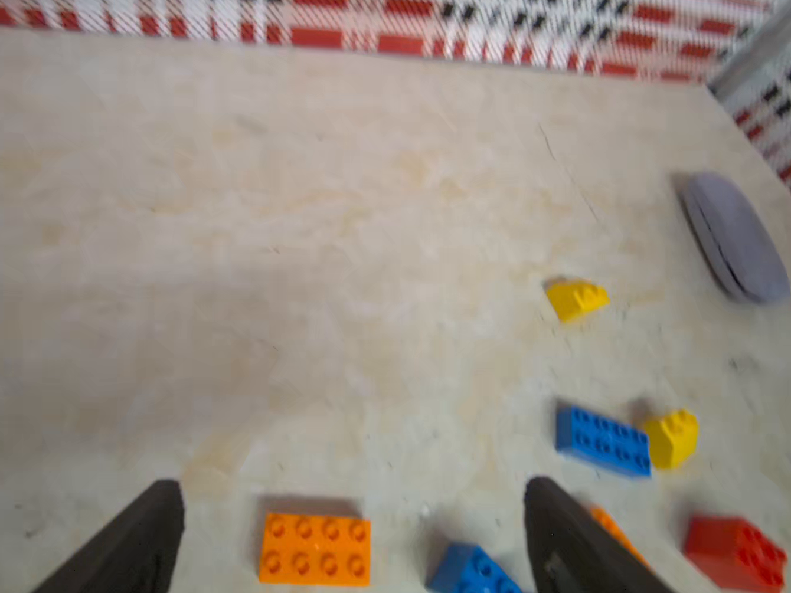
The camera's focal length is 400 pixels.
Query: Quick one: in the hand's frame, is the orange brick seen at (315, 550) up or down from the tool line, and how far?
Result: Down: 14.8cm.
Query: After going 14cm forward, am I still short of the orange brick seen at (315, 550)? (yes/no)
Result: No.
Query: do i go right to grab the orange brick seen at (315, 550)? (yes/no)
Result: No.
